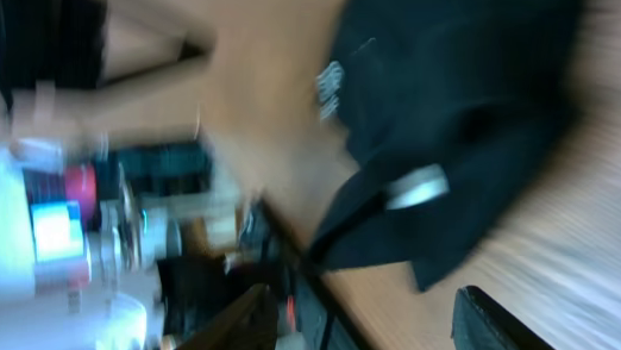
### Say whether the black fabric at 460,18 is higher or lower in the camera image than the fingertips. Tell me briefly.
The black fabric at 460,18 is higher in the camera image.

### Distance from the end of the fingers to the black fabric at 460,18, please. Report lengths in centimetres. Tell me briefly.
17.2 cm.

